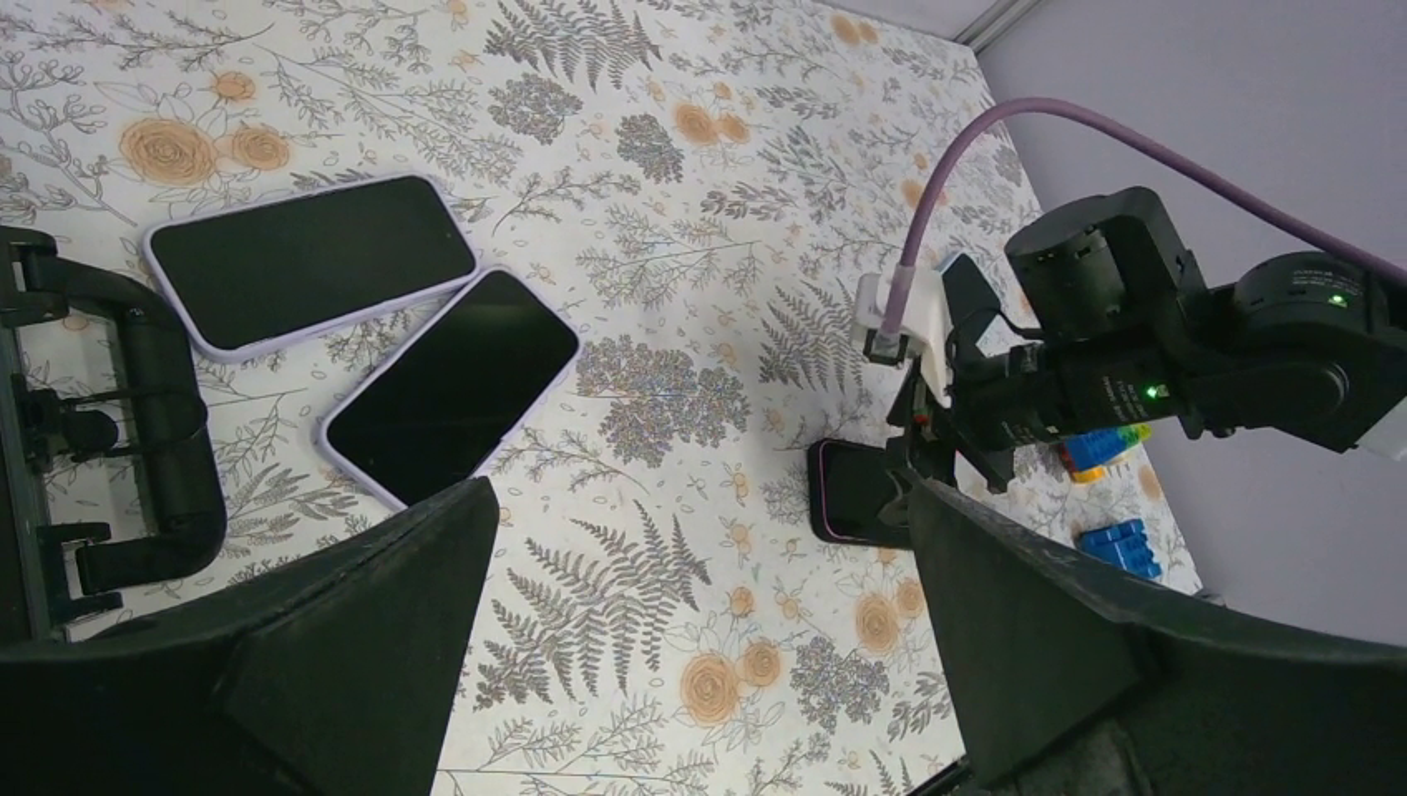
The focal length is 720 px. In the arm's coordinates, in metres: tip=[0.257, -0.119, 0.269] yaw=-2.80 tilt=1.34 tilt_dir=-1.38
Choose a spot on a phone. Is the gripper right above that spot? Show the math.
Phone: pixel (417, 430)
Going straight down, the gripper lands at: (426, 628)
Offset right in the image ≈ -0.023 m
Offset up in the image ≈ 0.097 m
Image right, in the arm's axes = (cos(yaw), sin(yaw)) = (cos(-2.80), sin(-2.80)) = (-0.942, -0.335)
Image up, in the arm's axes = (-sin(yaw), cos(yaw)) = (0.335, -0.942)
Move = offset right × image right + offset up × image up = -0.023 × (-0.942, -0.335) + 0.097 × (0.335, -0.942) = (0.054, -0.084) m
Goal = tip + move = (0.257, -0.119) + (0.054, -0.084) = (0.311, -0.203) m
Distance to move = √(0.054² + (-0.084)²) = 0.100 m
Lined up (within 0.02 m)? 0.100 ≥ 0.02, so no
